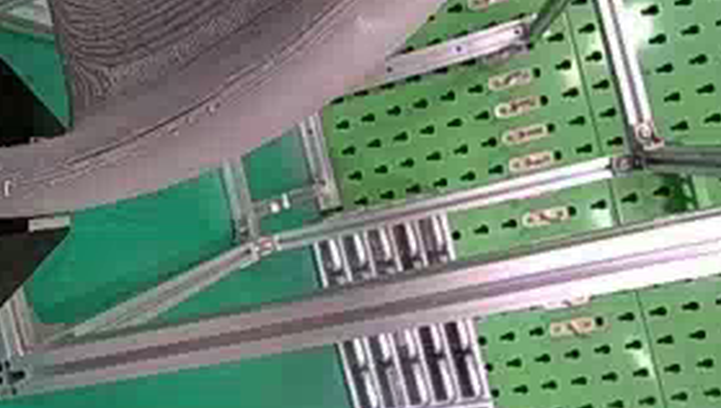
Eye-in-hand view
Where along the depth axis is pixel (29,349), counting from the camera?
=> 268mm
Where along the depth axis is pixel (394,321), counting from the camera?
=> 236mm
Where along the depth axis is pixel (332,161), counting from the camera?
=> 1069mm
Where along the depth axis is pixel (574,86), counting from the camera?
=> 1002mm
